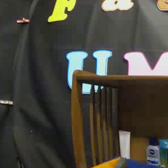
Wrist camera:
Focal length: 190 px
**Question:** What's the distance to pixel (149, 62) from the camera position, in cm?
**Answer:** 107.5

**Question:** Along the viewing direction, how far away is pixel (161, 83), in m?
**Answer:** 0.463

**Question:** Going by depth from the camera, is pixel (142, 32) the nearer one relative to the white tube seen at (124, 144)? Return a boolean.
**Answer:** false

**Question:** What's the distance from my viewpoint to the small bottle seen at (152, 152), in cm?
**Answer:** 65.4

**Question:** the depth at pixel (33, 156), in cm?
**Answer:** 136.8

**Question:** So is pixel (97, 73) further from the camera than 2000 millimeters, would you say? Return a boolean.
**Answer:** false

